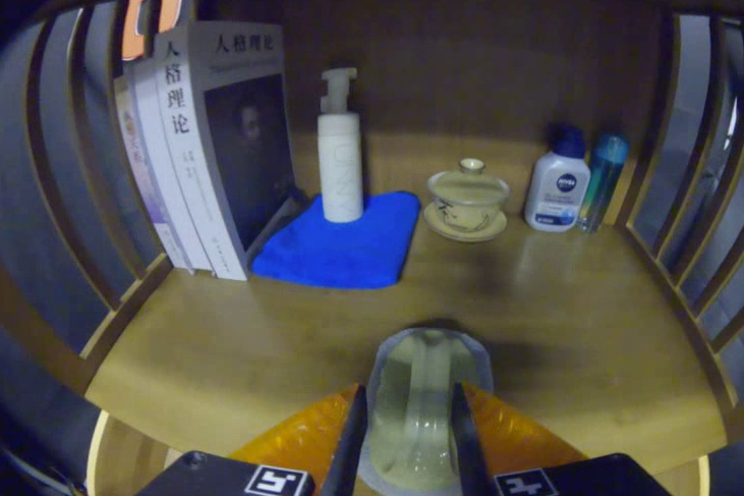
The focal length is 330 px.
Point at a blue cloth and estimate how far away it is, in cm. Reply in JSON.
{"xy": [323, 253], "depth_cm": 28.3}
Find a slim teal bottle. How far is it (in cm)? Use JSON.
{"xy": [612, 146], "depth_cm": 29.1}
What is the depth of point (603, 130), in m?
0.305
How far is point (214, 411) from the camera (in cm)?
16.3
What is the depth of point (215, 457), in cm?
6.3
